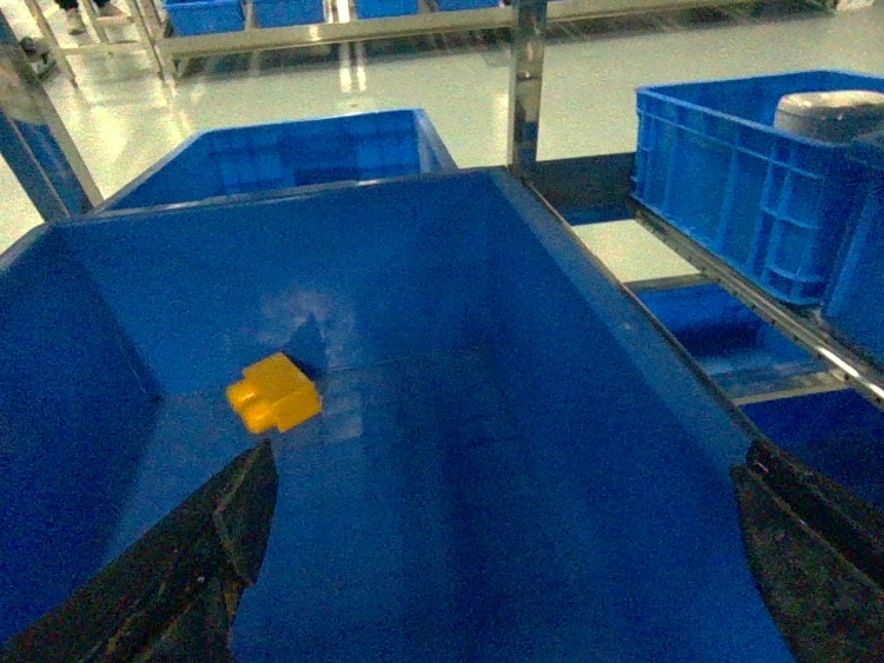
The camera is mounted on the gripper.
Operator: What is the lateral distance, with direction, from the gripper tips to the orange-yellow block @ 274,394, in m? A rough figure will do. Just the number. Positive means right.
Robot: -0.15
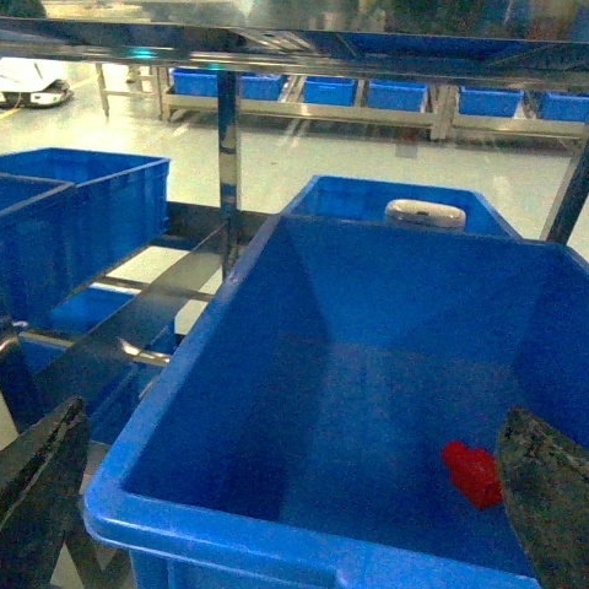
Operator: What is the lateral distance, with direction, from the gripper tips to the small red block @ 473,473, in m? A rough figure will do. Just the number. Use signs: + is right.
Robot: 0.18
